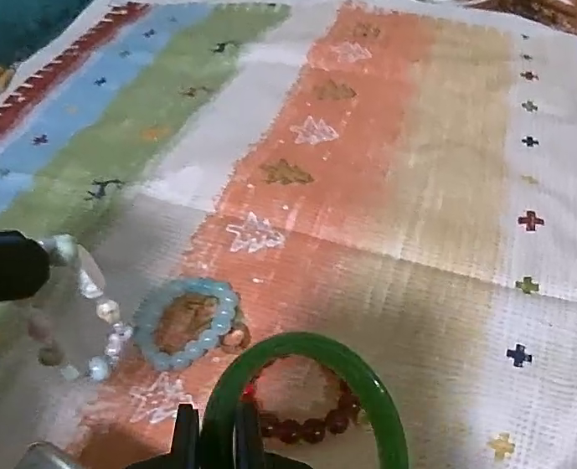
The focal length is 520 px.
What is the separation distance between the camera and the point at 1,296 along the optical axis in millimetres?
133

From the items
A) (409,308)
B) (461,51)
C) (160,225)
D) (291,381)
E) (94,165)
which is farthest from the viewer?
(461,51)

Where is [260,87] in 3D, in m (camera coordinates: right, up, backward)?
(-0.026, 0.150, -0.509)

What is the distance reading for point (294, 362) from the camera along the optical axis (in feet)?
0.969

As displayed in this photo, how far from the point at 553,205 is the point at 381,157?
0.146 m

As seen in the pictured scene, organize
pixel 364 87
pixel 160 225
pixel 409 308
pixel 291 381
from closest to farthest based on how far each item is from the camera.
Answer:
pixel 291 381 < pixel 409 308 < pixel 160 225 < pixel 364 87

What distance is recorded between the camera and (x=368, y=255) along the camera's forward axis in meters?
0.348

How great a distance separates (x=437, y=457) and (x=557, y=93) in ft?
1.353

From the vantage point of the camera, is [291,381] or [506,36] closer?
[291,381]

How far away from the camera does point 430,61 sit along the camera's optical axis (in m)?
0.524

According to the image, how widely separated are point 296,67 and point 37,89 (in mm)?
324

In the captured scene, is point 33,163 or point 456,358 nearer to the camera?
point 456,358

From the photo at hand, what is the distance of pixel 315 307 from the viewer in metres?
0.321

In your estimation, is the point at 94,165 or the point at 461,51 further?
the point at 461,51

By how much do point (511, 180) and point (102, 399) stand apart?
34.5cm

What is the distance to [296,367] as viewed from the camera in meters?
0.293

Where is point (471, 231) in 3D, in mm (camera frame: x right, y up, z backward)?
(132, 5, -356)

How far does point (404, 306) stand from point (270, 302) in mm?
85

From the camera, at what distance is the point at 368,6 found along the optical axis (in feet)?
2.056

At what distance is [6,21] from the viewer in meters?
0.620

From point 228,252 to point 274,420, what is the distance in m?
0.132

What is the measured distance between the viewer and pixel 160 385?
0.940ft

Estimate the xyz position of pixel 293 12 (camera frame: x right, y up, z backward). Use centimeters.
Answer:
(1.3, 29.0, -63.2)
